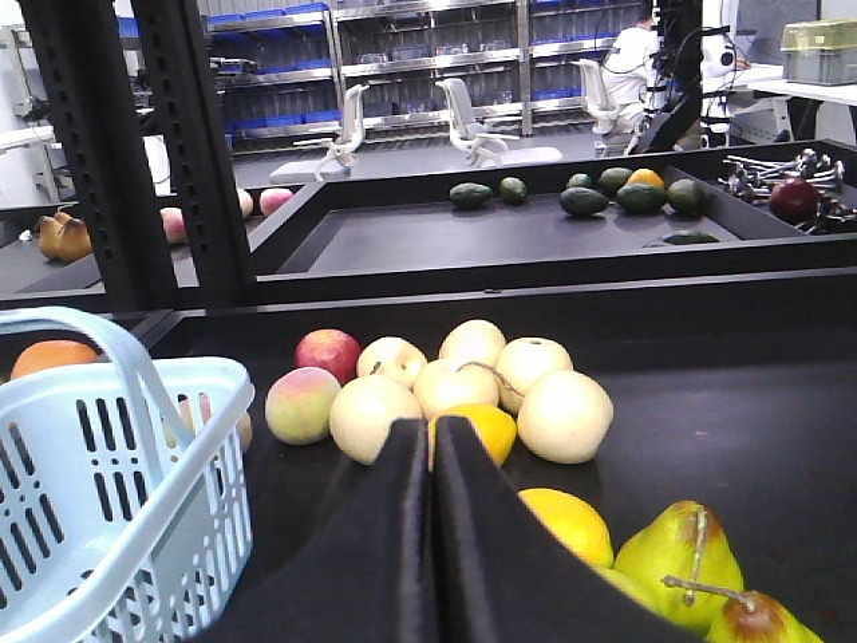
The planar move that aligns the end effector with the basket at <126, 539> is 14 cm to the left and 15 cm down.
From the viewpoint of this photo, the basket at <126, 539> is 32 cm away.
